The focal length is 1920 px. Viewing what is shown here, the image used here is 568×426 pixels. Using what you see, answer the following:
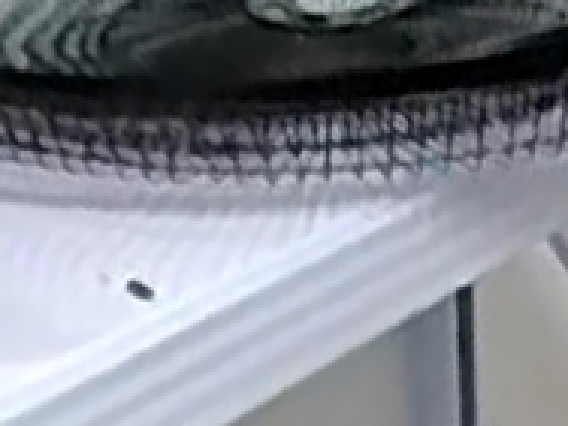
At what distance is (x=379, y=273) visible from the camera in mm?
818

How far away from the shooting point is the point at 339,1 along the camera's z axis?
1014mm

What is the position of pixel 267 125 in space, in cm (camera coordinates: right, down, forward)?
(-0.7, -3.7, 82.0)

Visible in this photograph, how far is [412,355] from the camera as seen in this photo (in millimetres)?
1542

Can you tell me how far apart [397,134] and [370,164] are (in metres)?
0.02

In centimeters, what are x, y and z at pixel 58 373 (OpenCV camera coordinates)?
(-7.8, 5.6, 68.2)

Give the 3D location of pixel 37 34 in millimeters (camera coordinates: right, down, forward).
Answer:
(-136, -99, 1088)

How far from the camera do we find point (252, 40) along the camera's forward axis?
3.375ft

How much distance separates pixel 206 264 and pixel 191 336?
8.2 centimetres

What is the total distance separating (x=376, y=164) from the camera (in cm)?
82.8

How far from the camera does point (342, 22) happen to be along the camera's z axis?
1.00m

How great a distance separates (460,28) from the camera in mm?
1002

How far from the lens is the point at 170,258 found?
0.81m

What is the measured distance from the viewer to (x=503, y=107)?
0.83 metres

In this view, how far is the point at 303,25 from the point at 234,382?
0.993ft
